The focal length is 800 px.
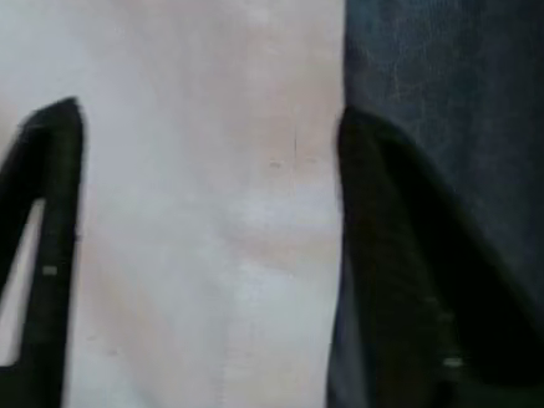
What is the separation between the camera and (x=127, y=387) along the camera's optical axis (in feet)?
0.735

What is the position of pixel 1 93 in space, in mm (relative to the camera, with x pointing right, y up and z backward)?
(-80, 33, -228)

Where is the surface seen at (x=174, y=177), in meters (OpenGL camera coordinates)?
(-0.027, 0.008, -0.219)

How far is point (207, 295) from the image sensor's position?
217 millimetres

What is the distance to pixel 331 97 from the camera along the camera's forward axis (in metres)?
0.201

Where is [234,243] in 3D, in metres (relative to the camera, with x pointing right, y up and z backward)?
(-0.011, -0.010, -0.215)

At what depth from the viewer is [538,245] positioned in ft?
0.644

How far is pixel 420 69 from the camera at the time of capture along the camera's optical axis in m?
0.197

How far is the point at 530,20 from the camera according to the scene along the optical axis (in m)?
0.189

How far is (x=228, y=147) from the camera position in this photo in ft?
0.699

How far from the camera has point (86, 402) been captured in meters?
0.229

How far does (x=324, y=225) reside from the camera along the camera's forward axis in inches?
8.17
